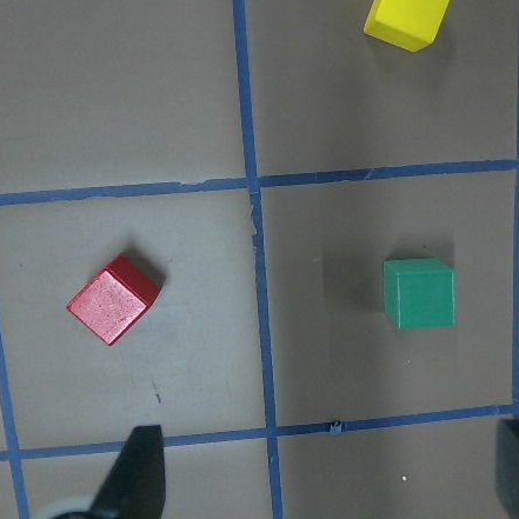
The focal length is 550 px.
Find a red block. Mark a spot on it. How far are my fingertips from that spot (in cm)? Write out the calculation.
Where the fingertips would meet: pixel (325, 434), depth ~ 16.0 cm
Red block: pixel (119, 294), depth ~ 43.9 cm
Forward = object depth - fingertip depth = 43.9 - 16.0 = 27.9 cm
Right of the fingertips ~ -14.4 cm
Down from the fingertips ~ -1.2 cm
Distance = sqrt(forward**2 + right**2 + down**2) = sqrt(27.9**2 + (-14.4)**2 + (-1.2)**2) = 31.4 cm
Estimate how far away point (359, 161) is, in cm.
48.3
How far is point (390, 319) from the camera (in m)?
0.509
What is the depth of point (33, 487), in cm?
51.7
